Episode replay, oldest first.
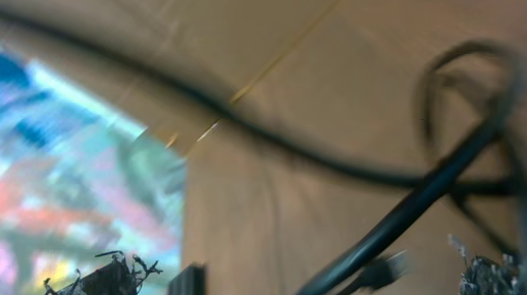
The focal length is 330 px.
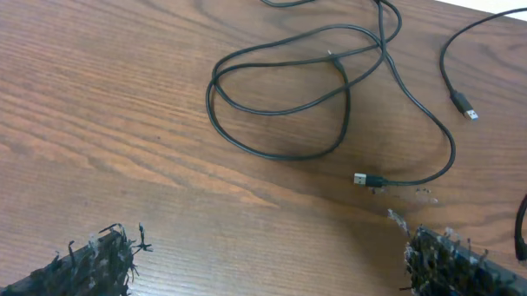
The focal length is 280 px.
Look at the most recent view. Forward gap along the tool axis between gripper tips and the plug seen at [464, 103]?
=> approx. 28.3 cm
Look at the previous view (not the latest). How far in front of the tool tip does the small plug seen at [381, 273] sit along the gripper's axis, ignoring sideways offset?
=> approx. 15.4 cm
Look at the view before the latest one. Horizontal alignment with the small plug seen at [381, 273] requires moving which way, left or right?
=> right
